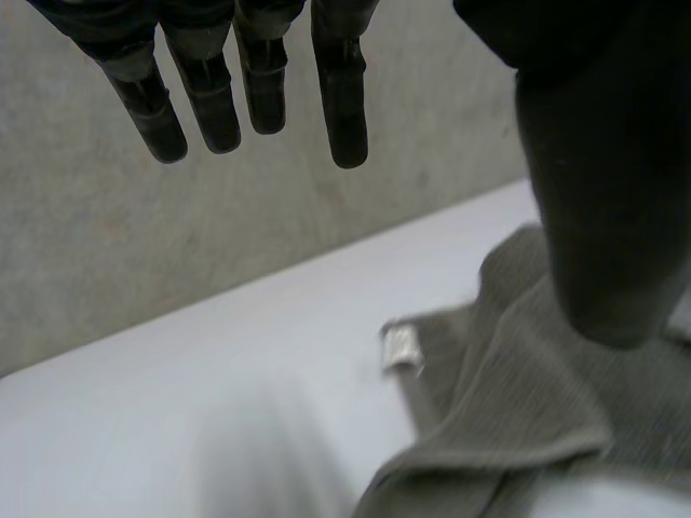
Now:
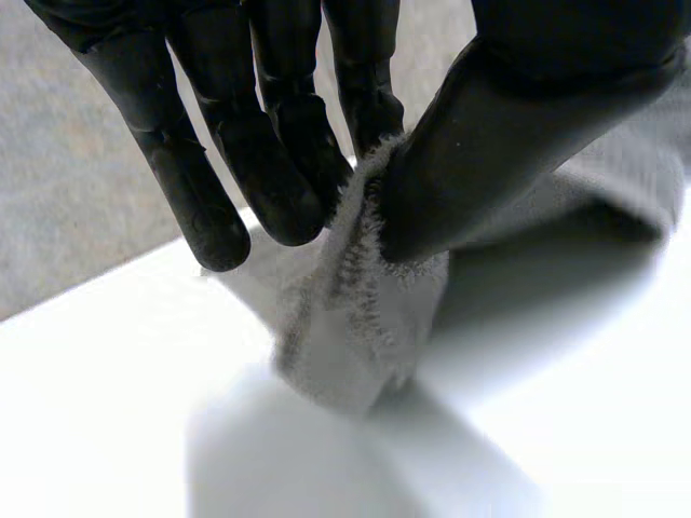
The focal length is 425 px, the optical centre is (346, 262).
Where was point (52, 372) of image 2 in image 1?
[65, 431]
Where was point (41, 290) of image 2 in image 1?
[64, 343]
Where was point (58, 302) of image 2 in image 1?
[76, 359]
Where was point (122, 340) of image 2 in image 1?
[118, 412]
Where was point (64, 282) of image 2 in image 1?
[83, 338]
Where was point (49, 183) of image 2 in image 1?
[81, 264]
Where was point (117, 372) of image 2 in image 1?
[110, 441]
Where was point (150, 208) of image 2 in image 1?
[157, 285]
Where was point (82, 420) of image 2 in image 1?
[81, 478]
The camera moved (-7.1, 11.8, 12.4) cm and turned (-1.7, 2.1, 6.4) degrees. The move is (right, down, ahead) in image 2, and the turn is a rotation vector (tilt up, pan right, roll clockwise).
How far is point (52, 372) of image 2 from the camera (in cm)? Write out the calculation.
Same point in image 1: (65, 431)
Lens distortion: small
Corrected for the turn = (65, 431) rotated by (1.7, -2.1, -6.4) degrees = (66, 452)
Parallax in y = 452 − 372 = 80 px
Pixels from centre = 452 − 262 = 190 px
Depth = (focal length × move down − pixels from centre × move ahead) / parallax = (425 × 11.8 − 190 × 12.4) / 80 = (5015 − 2356) / 80 = 2659 / 80 = 33.2 cm
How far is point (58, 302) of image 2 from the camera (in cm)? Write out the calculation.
Same point in image 1: (76, 359)
Lens distortion: small
Corrected for the turn = (76, 359) rotated by (1.7, -2.1, -6.4) degrees = (68, 379)
Parallax in y = 379 − 302 = 77 px
Pixels from centre = 379 − 262 = 117 px
Depth = (focal length × move down − pixels from centre × move ahead) / parallax = (425 × 11.8 − 117 × 12.4) / 77 = (5015 − 1450.8) / 77 = 3564.2 / 77 = 46.3 cm
